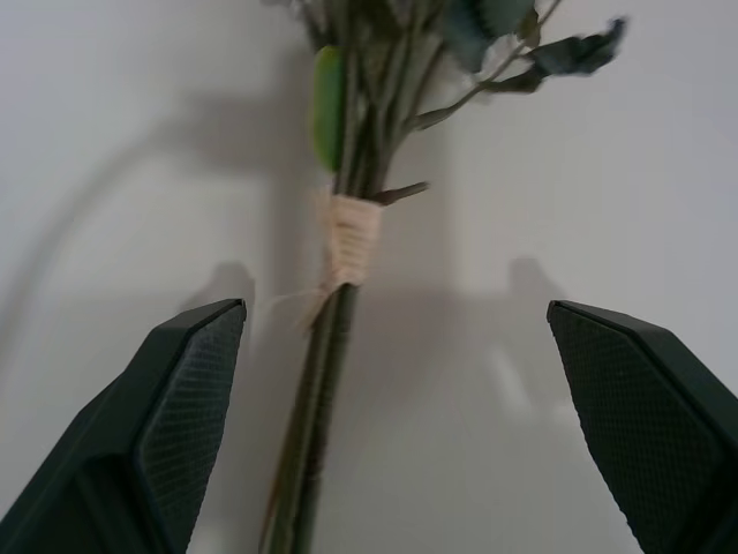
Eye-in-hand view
Measured from the camera, the spot at <275, 272> sits behind the spot at <180, 455> by 5.1 cm.
In this image, the depth of the spot at <277, 75> is roughly 12.9 cm.
Measured from the camera, the spot at <465, 150> is 13.1 cm away.
Along the camera's viewing axis, the spot at <170, 488> is 6.5 cm out.
A straight line from the spot at <370, 142> to the spot at <465, 150> would be 3.8 cm long.
The spot at <531, 248> is at a depth of 12.7 cm.
Looking through the camera, the spot at <370, 142> is about 10.5 cm away.
The direct distance between the spot at <275, 272> and the spot at <277, 75> works out to 5.7 cm.
